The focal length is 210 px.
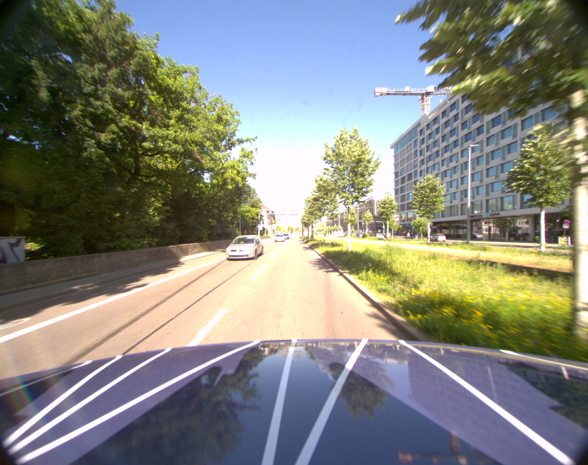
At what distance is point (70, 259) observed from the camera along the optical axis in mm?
7818

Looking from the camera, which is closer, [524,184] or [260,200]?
[524,184]

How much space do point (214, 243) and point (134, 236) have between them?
8438 millimetres

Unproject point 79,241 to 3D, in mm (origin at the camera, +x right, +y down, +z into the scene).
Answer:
(-8430, 365, 8216)

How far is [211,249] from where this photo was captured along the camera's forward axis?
61.3 feet

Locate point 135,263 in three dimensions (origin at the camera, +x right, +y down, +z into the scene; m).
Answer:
(-7.41, 1.47, 9.75)

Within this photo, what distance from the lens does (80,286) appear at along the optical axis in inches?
269

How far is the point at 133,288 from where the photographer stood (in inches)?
270

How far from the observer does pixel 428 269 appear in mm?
7182

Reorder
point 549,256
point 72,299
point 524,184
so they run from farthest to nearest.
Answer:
1. point 524,184
2. point 72,299
3. point 549,256

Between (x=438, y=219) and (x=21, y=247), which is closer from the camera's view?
(x=21, y=247)

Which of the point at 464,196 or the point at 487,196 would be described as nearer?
the point at 487,196

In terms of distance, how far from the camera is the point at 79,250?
816 cm

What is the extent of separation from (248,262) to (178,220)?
839 cm

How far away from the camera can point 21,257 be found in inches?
255

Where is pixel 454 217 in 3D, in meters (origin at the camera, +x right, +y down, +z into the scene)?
(35.08, -3.15, 45.70)

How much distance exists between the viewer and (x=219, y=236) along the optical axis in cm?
2519

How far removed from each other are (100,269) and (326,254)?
10176 mm

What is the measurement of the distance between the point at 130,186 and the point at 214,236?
11810 millimetres

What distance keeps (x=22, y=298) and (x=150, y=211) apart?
22.0 feet

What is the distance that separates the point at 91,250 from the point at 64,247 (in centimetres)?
143

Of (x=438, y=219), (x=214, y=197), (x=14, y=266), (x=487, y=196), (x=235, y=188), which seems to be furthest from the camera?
(x=438, y=219)

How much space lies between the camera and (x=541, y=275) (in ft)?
22.4
